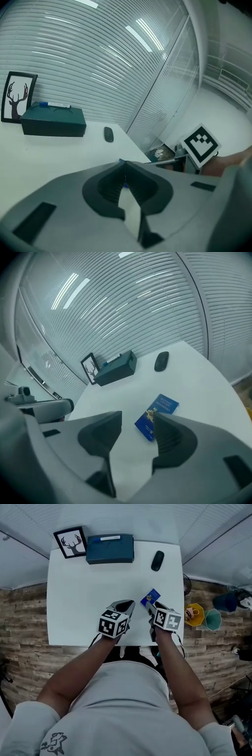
Which object, the point at (182, 345) or the blue packet seen at (158, 408), has more distance to the camera?
point at (182, 345)
Which object, the point at (97, 381) or the point at (158, 389), has more distance to the camera?
point at (97, 381)
Which object, the point at (89, 376) or the point at (133, 444), has more distance to the camera?
point at (89, 376)
If I drew a straight line from the blue packet seen at (158, 408) to the point at (89, 376), how long would it be? Report lengths in centimetres.
52.9
please estimate depth for the point at (91, 317)
Report lengths in centimetres.
33.9
